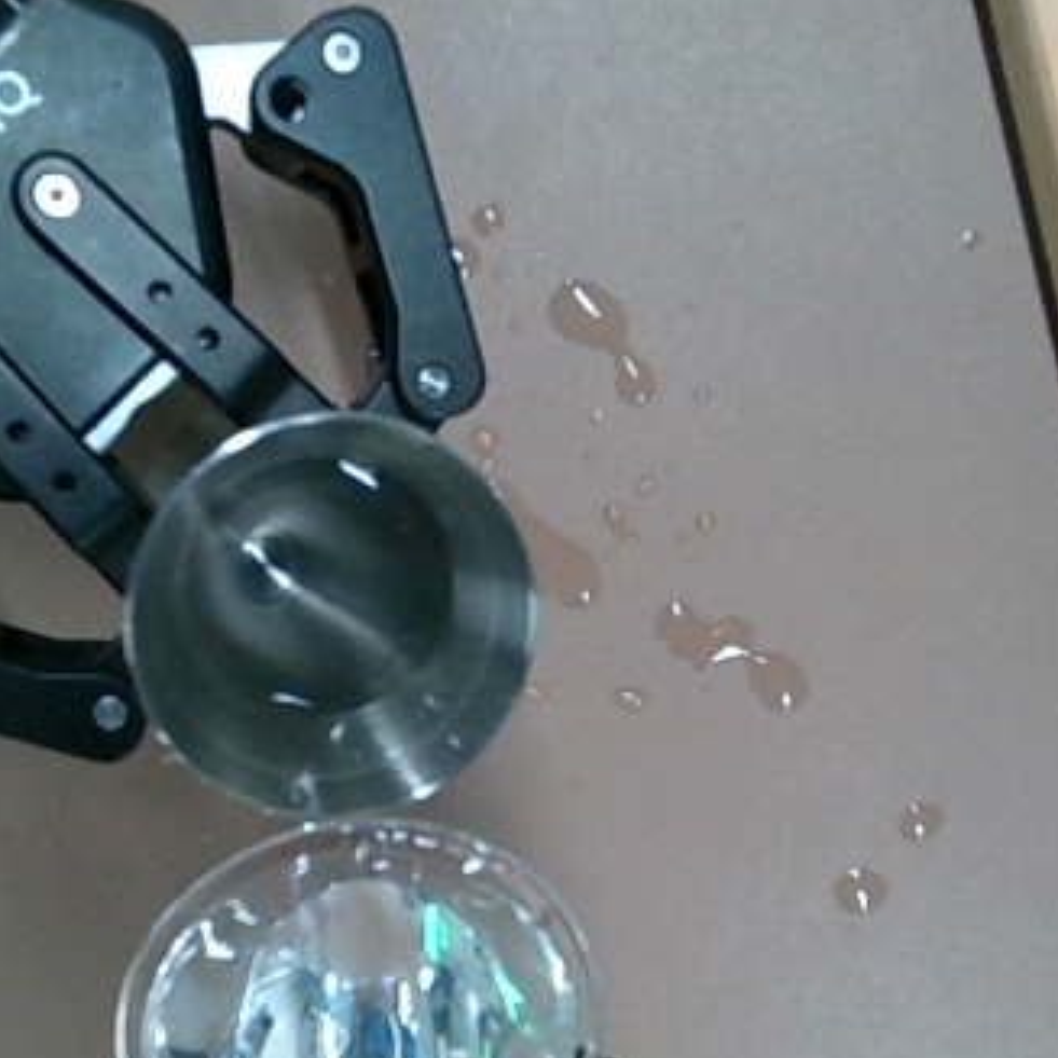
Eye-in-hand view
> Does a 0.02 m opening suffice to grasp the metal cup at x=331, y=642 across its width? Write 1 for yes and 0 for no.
0
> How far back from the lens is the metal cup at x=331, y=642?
about 0.14 m
